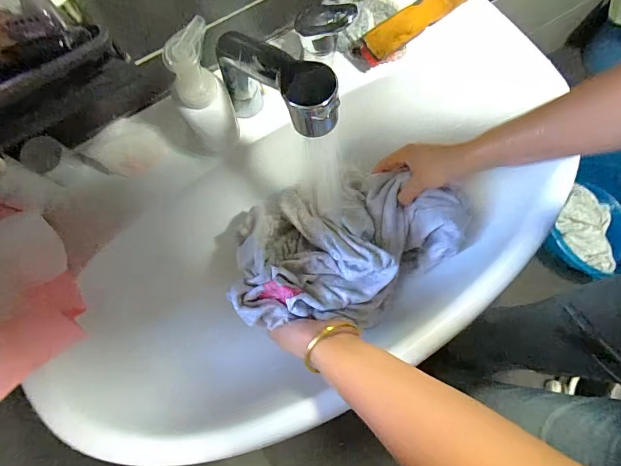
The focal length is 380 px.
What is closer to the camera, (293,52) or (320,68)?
(320,68)

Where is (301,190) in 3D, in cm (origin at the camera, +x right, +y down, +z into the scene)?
(-1.3, -6.4, 55.6)

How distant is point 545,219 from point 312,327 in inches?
13.29

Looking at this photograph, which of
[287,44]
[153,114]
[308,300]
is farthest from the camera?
[287,44]

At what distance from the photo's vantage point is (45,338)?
15.72 inches

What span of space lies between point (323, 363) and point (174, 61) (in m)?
0.316

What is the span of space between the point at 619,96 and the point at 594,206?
1.089 metres

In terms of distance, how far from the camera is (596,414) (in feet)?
1.694

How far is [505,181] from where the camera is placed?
541 millimetres

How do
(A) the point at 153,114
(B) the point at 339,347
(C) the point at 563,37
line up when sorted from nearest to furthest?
(B) the point at 339,347, (A) the point at 153,114, (C) the point at 563,37

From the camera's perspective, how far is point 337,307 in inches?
17.76

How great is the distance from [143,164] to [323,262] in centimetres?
26.2

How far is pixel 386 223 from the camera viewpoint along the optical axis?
508mm

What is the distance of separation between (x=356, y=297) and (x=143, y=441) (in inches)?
10.99

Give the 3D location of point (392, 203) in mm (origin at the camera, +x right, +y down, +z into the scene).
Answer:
(109, -40, 504)

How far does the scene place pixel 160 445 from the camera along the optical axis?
41.0 cm

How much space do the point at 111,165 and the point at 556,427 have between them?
69.1cm

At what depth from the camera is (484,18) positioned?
0.562 metres

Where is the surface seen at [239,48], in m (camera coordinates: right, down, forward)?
(-0.070, -0.183, 0.369)

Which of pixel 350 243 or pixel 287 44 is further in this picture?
pixel 287 44

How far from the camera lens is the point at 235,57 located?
1.247 feet

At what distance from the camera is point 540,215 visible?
19.52 inches
